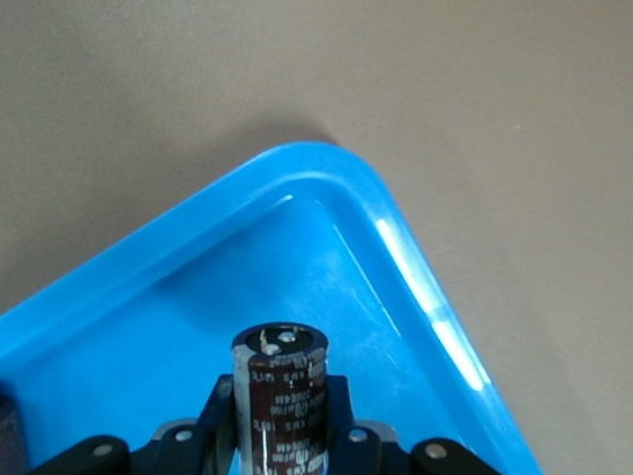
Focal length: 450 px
- depth order the dark electrolytic capacitor at pixel (281, 371) vs point (459, 158) - farther: Point (459, 158)
- measured depth of the tray floor at pixel (283, 254): 0.203 m
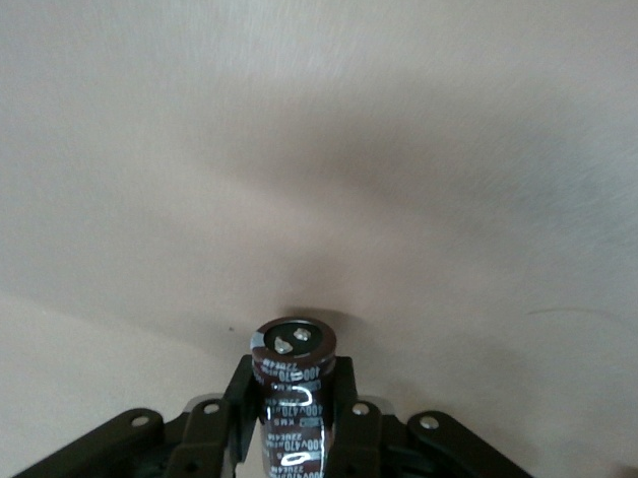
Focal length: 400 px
- depth order the electrolytic capacitor at pixel (295, 380) vs point (52, 234) - farther: Point (52, 234)
- measured depth of point (246, 192): 0.149 m
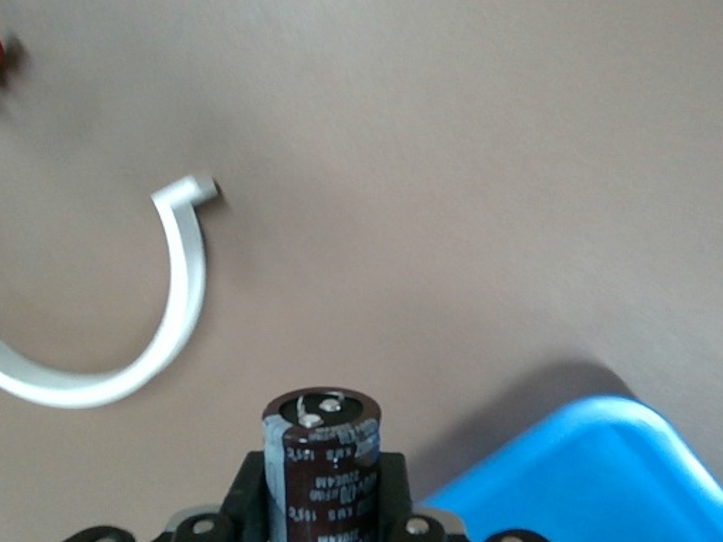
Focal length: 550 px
- depth order point (537, 301) vs the electrolytic capacitor at pixel (321, 446) - farther: Point (537, 301)
- measured depth of the white C-shaped clip at pixel (85, 389): 0.306 m
